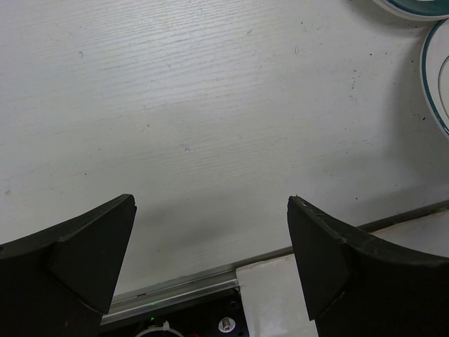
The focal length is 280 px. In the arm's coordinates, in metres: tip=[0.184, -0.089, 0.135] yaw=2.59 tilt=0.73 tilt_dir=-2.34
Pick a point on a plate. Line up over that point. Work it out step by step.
Plate: pixel (433, 67)
Going straight down, the gripper lands at: (190, 165)
Offset right in the image ≈ 0.253 m
Offset up in the image ≈ 0.100 m
Image right, in the arm's axes = (cos(yaw), sin(yaw)) = (cos(2.59), sin(2.59)) = (-0.852, 0.524)
Image up, in the arm's axes = (-sin(yaw), cos(yaw)) = (-0.524, -0.852)
Move = offset right × image right + offset up × image up = 0.253 × (-0.852, 0.524) + 0.100 × (-0.524, -0.852) = (-0.268, 0.047) m
New position = tip + move = (0.184, -0.089) + (-0.268, 0.047) = (-0.084, -0.042) m
Length of the move = √((-0.268)² + 0.047²) = 0.272 m
Lined up to begin with (within 0.02 m)? 0.272 ≥ 0.02, so no
